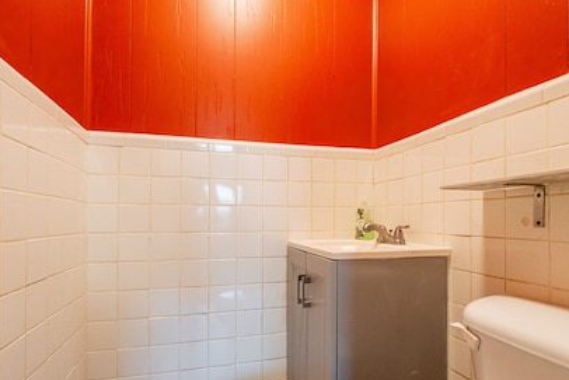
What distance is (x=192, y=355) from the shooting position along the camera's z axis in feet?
4.27

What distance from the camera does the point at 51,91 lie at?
999 millimetres

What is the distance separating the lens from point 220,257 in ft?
4.54

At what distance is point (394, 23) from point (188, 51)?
39.6 inches

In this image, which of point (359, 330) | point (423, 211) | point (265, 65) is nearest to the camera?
point (359, 330)

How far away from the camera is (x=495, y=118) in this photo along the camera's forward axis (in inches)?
37.9

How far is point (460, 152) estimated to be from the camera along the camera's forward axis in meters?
1.08

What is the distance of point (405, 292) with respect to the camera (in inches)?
40.3

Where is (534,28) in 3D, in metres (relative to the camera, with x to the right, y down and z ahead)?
(0.74, -0.46, 0.91)

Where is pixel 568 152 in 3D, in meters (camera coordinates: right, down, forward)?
(0.71, -0.09, 0.75)

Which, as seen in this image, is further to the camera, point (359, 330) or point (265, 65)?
point (265, 65)

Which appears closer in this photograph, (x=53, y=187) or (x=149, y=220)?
(x=53, y=187)

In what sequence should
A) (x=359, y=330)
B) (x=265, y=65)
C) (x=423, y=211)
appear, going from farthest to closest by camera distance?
1. (x=265, y=65)
2. (x=423, y=211)
3. (x=359, y=330)

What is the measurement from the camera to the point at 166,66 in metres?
1.44

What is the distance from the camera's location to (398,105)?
58.4 inches

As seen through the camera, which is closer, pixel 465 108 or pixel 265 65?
pixel 465 108

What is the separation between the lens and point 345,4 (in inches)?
66.0

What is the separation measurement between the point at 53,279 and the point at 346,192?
1264mm

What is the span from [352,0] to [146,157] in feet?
4.40

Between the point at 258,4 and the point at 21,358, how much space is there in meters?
1.66

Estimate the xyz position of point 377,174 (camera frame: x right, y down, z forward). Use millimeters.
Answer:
(499, -70, 1599)

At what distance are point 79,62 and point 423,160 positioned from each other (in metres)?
1.46

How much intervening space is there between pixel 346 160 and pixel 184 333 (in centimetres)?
116
